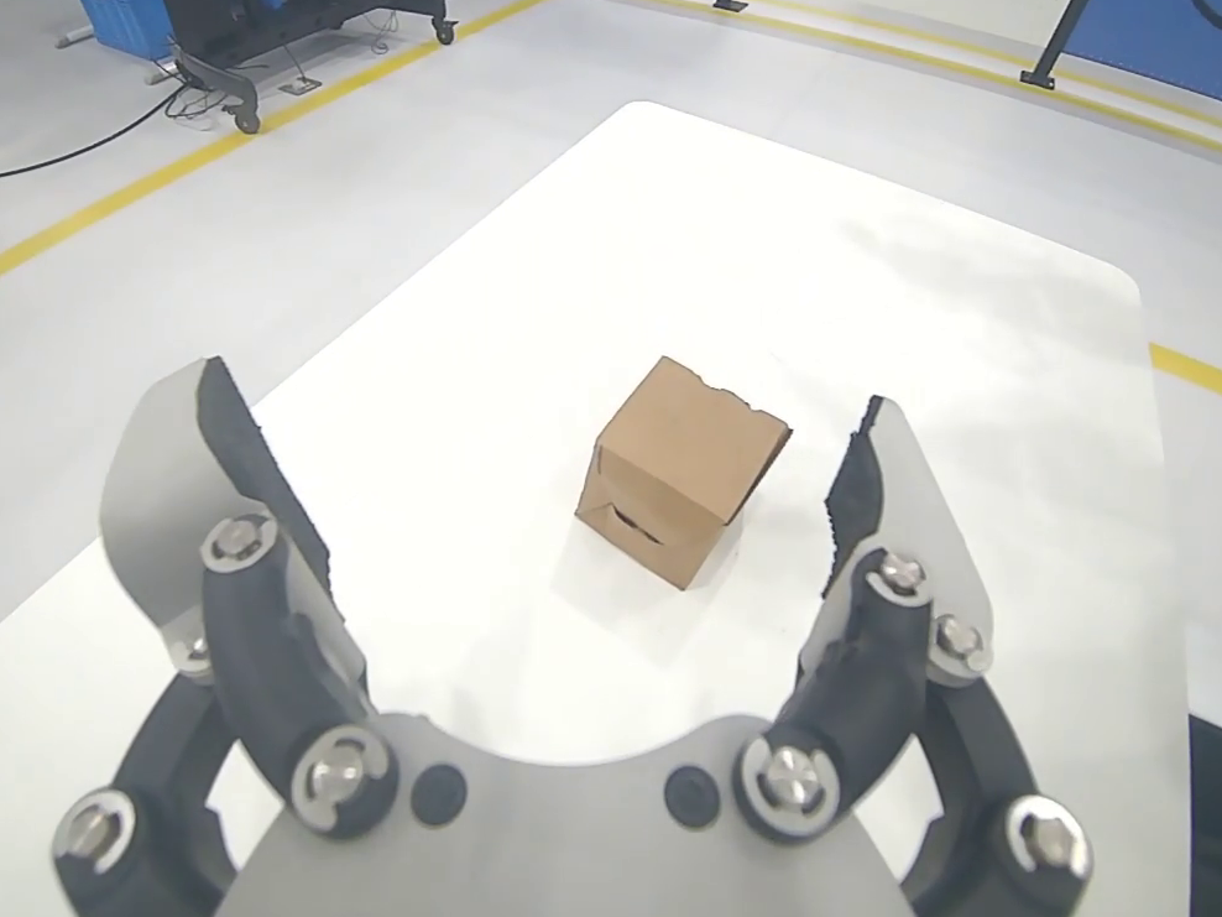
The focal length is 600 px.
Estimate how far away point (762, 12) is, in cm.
280.5
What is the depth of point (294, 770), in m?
0.062
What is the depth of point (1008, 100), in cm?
227.7
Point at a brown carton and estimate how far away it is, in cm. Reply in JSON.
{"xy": [683, 451], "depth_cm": 30.6}
